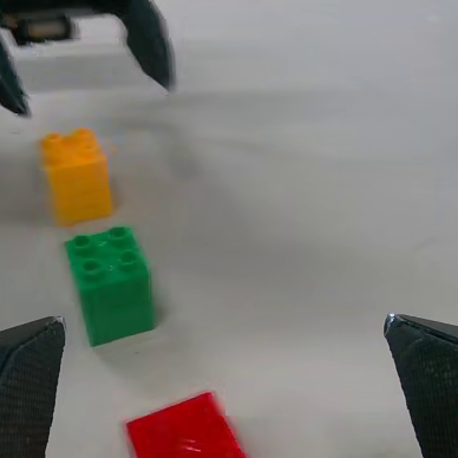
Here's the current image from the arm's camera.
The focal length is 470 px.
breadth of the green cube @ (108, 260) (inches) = 1.1
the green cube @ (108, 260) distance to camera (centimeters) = 18.6
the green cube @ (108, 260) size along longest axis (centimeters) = 4.5
